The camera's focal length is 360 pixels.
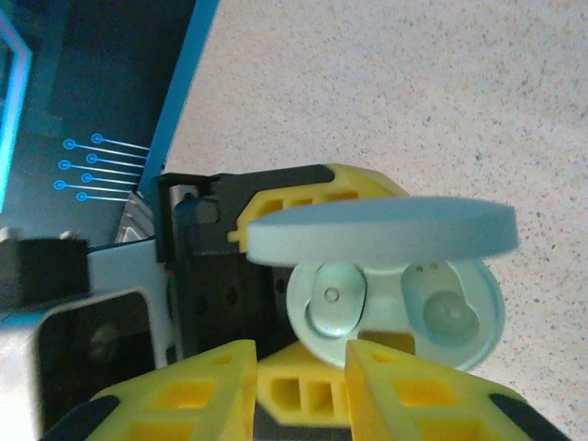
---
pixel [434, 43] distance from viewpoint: 364 millimeters.
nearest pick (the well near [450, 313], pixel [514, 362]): The well near [450, 313].
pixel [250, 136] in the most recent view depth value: 515 millimeters.
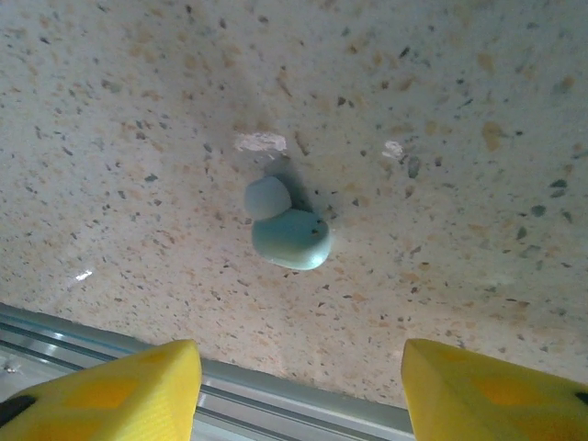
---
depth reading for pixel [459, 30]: 62 millimeters.
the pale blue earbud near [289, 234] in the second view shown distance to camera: 90 millimeters.
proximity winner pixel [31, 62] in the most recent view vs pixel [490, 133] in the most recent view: Pixel [490, 133] in the most recent view.
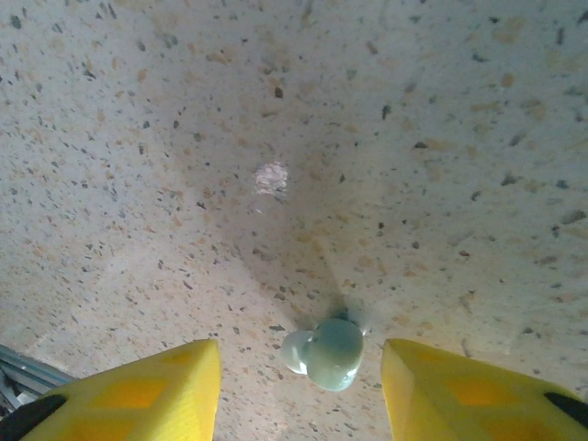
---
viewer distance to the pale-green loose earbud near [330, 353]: 92 millimeters.
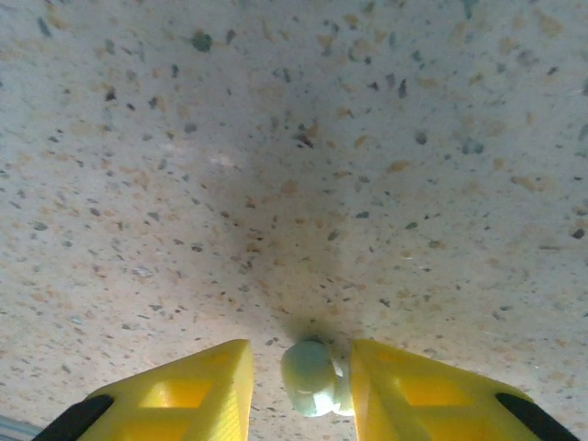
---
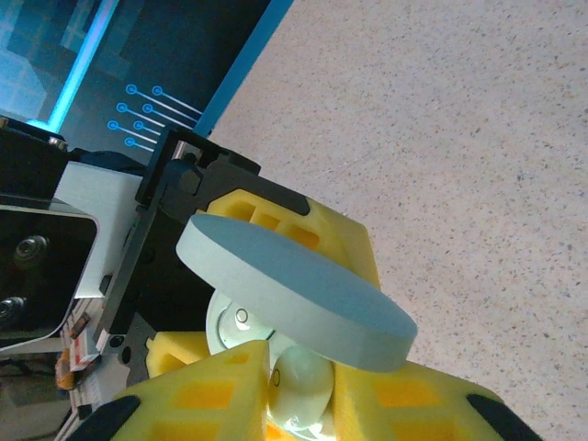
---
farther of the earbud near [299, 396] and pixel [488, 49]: Pixel [488, 49].
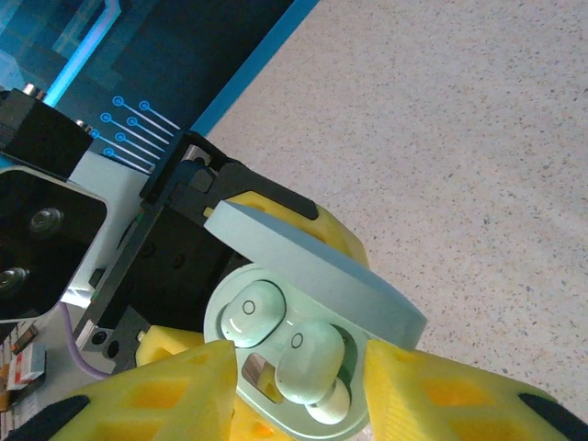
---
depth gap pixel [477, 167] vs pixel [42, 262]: 266 millimeters.
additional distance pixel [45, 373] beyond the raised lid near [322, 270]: 604 millimeters.
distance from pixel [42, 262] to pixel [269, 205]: 72 millimeters.
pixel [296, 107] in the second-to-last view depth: 531 millimeters.
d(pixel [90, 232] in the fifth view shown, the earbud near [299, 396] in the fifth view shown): 81 millimeters.
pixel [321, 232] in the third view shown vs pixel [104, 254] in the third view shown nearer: Pixel [321, 232] in the third view shown.
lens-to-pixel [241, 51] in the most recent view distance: 675 millimeters.
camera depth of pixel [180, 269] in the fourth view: 93 millimeters.
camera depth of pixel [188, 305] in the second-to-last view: 155 millimeters.
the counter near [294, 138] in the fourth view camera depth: 67 millimeters.
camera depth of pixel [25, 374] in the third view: 278 millimeters.
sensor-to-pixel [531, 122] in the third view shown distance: 57 millimeters.
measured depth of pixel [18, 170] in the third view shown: 129 millimeters.
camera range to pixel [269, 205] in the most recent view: 117 millimeters.
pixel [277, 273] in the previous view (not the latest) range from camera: 74 millimeters.
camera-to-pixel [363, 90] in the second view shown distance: 74 millimeters.
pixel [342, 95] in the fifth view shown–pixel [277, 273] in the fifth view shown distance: 448 millimeters.
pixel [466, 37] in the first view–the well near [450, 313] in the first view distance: 346 millimeters.
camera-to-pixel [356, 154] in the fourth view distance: 67 millimeters.
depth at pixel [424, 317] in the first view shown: 98 millimeters.
